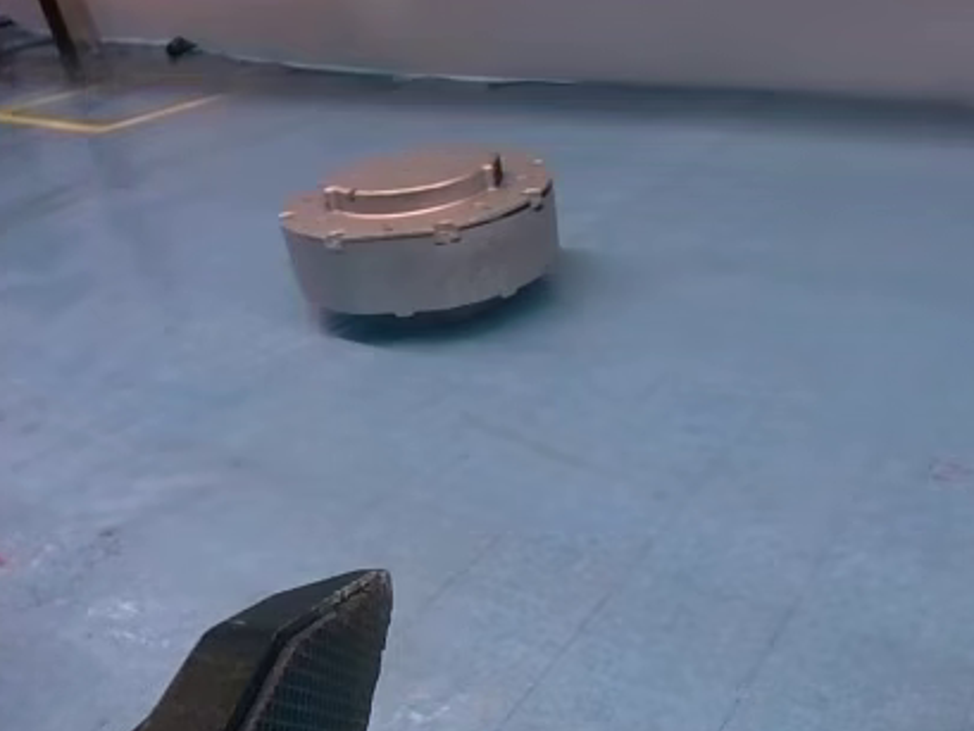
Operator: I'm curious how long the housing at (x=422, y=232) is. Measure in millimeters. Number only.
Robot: 91
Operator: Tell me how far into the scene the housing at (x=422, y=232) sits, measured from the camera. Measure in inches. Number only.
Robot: 11.7
